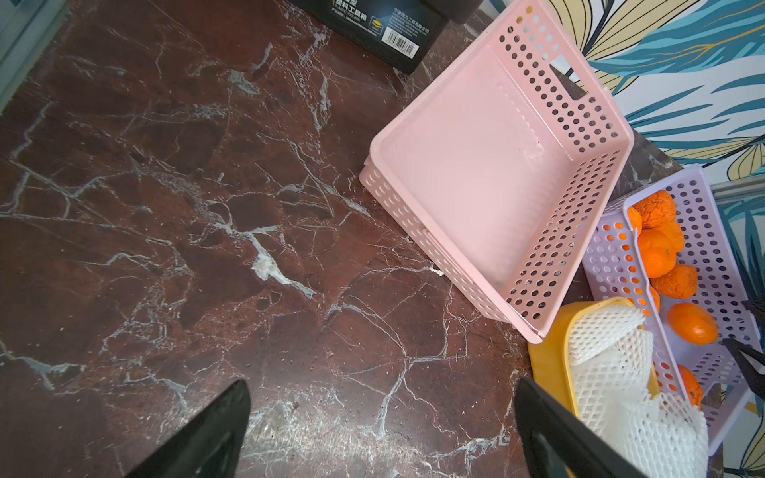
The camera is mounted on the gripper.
The gap from the gripper tips to the pink basket seen at (492, 170) is around 362mm.
In this image, the depth of the yellow tray seen at (548, 354) is roughly 331mm.
The side offset from the fingertips to the yellow tray seen at (548, 354) works out to 207mm to the right.
